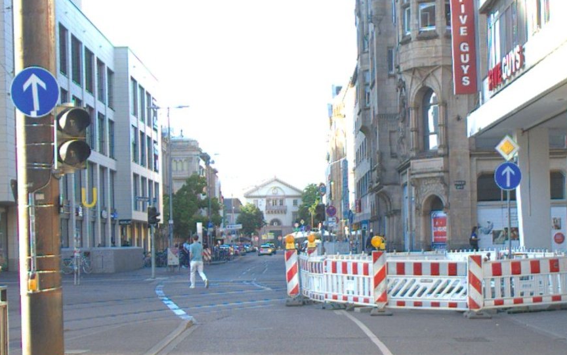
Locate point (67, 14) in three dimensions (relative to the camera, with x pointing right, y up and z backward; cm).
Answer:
(-1589, 1136, -7951)

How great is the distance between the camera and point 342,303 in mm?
23234

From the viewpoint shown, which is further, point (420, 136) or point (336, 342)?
point (420, 136)

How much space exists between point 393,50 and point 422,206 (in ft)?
45.4

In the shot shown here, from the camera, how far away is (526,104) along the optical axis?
22.9m

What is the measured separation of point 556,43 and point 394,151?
42.4 metres

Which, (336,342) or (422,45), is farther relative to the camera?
(422,45)

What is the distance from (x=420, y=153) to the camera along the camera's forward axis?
172 ft

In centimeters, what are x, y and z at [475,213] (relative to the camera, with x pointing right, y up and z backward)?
(934, -167, -5129)

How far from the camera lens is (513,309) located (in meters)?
21.6

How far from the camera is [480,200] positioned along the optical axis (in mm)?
62884

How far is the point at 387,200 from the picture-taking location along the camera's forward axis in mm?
65454

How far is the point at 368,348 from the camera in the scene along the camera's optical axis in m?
14.7

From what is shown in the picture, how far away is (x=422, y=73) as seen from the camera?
51.7 meters

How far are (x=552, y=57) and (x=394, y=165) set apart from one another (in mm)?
42632

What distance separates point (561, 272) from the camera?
825 inches

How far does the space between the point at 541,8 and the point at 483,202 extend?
98.2 feet

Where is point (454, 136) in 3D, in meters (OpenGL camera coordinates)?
(8.29, 1.91, -51.24)

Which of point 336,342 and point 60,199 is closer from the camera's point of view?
point 336,342

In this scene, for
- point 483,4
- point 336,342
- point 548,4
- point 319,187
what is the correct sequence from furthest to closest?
point 319,187 → point 483,4 → point 548,4 → point 336,342

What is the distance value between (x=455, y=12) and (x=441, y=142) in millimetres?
22604

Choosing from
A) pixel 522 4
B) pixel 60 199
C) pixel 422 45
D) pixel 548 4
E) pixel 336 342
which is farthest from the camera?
pixel 60 199

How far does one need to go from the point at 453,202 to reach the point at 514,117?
26.0 metres
